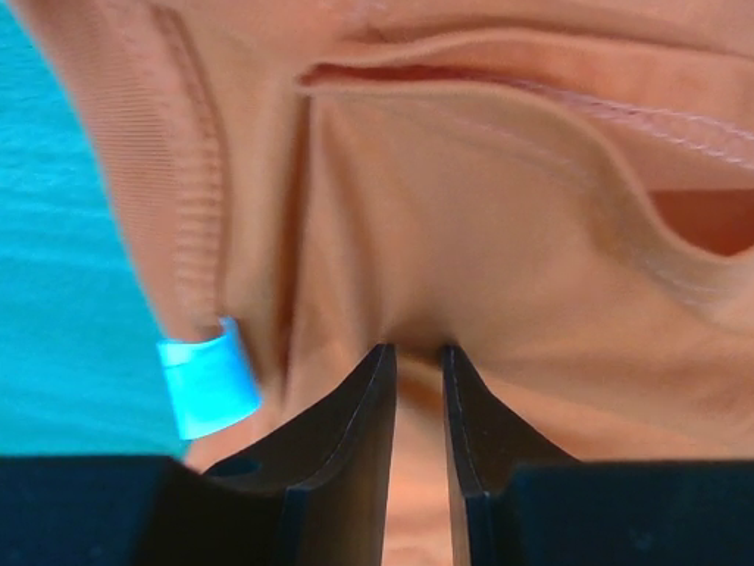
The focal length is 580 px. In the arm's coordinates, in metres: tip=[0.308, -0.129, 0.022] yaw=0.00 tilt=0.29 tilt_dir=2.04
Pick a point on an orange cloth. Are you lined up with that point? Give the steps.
Orange cloth: pixel (595, 155)
Going straight down, the gripper lands at: (419, 350)
Error right in the picture ≈ 0.038 m
Error up in the picture ≈ 0.056 m
Picture right, in the arm's axes = (cos(yaw), sin(yaw)) = (cos(0.00), sin(0.00)) = (1.000, 0.000)
Picture up, in the arm's axes = (-sin(yaw), cos(yaw)) = (0.000, 1.000)
Move = error right × picture right + error up × picture up = 0.038 × (1.000, 0.000) + 0.056 × (0.000, 1.000) = (0.038, 0.056) m
New position = tip + move = (0.308, -0.129) + (0.038, 0.056) = (0.346, -0.073) m
Length of the move = √(0.038² + 0.056²) = 0.068 m
Lined up (within 0.02 m)? 0.068 ≥ 0.02, so no
